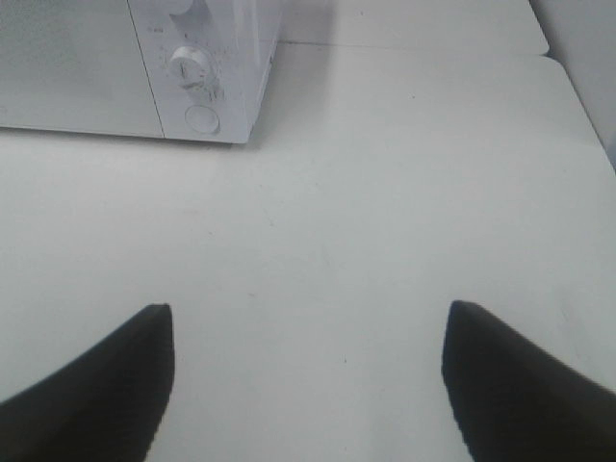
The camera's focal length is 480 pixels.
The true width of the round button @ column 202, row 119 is 35 mm.
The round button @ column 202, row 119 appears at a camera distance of 504 mm.
